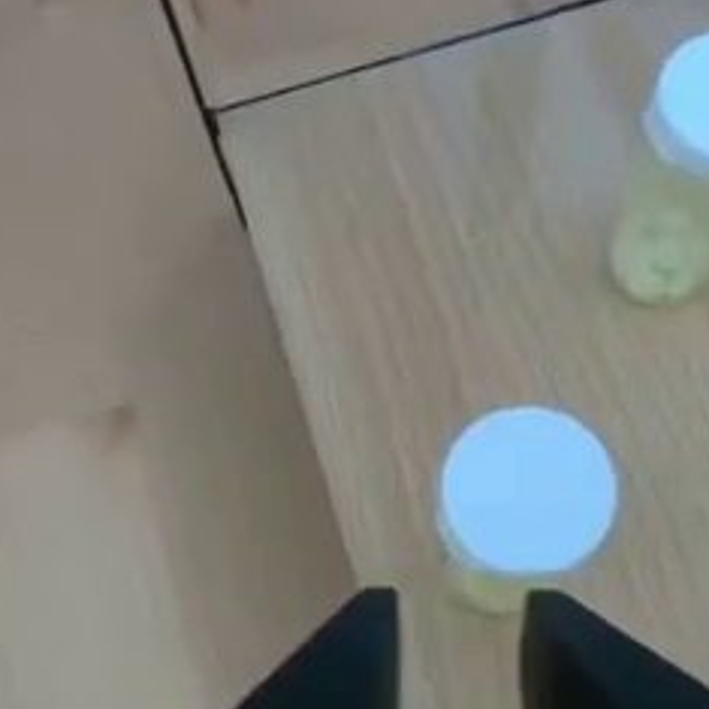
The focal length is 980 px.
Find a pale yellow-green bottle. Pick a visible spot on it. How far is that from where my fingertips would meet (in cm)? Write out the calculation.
Where the fingertips would meet: pixel (463, 643), depth ~ 11.0 cm
Pale yellow-green bottle: pixel (526, 502), depth ~ 14.6 cm
Ahead = object depth - fingertip depth = 14.6 - 11.0 = 3.6 cm
Right of the fingertips ~ 1.3 cm
Down from the fingertips ~ -1.5 cm
Straight-line distance = sqrt(ahead**2 + right**2 + down**2) = sqrt(3.6**2 + 1.3**2 + (-1.5)**2) = 4.1 cm
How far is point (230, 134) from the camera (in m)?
0.239
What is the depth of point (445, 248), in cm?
22.7
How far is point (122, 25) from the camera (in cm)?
30.8
